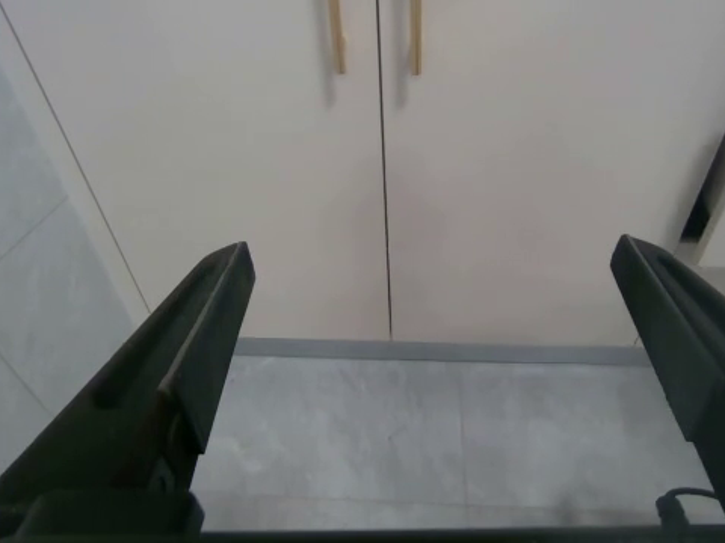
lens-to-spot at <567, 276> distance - 28.6 inches
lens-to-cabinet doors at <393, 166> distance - 24.6 inches
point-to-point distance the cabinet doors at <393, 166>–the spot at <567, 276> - 12.7 inches
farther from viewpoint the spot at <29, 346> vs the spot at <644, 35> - The spot at <29, 346>
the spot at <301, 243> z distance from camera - 28.6 inches
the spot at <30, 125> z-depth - 24.7 inches
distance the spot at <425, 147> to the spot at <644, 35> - 10.4 inches
